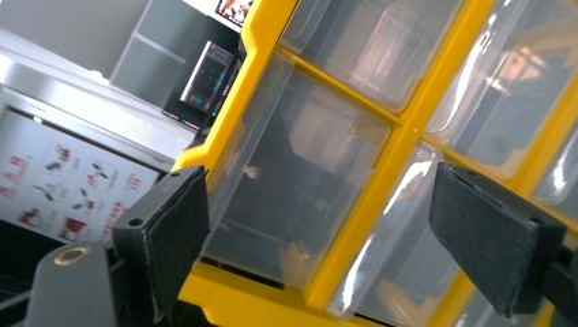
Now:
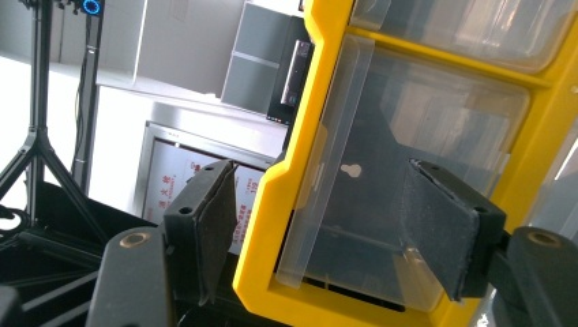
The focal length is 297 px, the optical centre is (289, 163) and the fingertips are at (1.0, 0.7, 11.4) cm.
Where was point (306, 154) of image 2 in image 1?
[223, 142]
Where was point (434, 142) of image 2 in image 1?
[323, 157]
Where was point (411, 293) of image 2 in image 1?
[289, 275]
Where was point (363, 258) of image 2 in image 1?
[255, 244]
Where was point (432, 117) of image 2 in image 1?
[324, 135]
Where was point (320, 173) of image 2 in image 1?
[234, 162]
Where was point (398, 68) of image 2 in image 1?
[304, 88]
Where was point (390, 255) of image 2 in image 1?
[276, 247]
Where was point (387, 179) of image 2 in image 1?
[283, 181]
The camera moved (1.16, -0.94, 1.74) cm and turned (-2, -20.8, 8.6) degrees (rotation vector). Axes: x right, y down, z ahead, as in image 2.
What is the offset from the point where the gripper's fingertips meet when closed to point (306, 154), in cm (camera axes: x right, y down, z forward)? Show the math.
In image 1: (223, 142)
Lens distortion: small
With the camera's turn undone = (223, 142) rotated by (2, 20.8, -8.6) degrees = (329, 134)
Parallax in x = 329 - 306 = 23 px
Pixels from centre = 329 - 289 = 40 px
Depth = (focal length × move right - pixels from centre × move ahead) / parallax = (297 × 1.16 - 40 × 1.74) / 23 = (344.52 - 69.6) / 23 = 274.92 / 23 = 12.0 cm
Right of the camera = (x - centre x) × depth / focal length = (306 - 289) × 12.0 / 297 = 0.7 cm
Down from the camera = (y - centre y) × depth / focal length = (154 - 163) × 12.0 / 297 = -0.4 cm
Offset = (right, down, depth) - fingertips = (0.7, -0.4, 12.0) - (1.0, 0.7, 11.4) = (-0.3, -1.1, 0.6) cm
Between the fingers? maybe
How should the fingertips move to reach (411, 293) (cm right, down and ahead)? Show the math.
In image 1: (289, 275)
Lens distortion: small
With the camera's turn undone = (289, 275) rotated by (2, 20.8, -8.6) degrees = (419, 262)
Parallax in y = 262 - 293 = -31 px
Pixels from centre = 262 - 163 = 99 px
Depth = (focal length × move down - pixels from centre × move ahead) / parallax = (297 × (-0.94) - 99 × 1.74) / (-31) = (-279.18 - 172.26) / (-31) = -451.44 / (-31) = 14.6 cm
Right of the camera = (x - centre x) × depth / focal length = (411 - 289) × 14.6 / 297 = 6.0 cm
Down from the camera = (y - centre y) × depth / focal length = (293 - 163) × 14.6 / 297 = 6.4 cm
Offset = (right, down, depth) - fingertips = (6.0, 6.4, 14.6) - (1.0, 0.7, 11.4) = (5.0, 5.7, 3.2) cm
Between the fingers? no
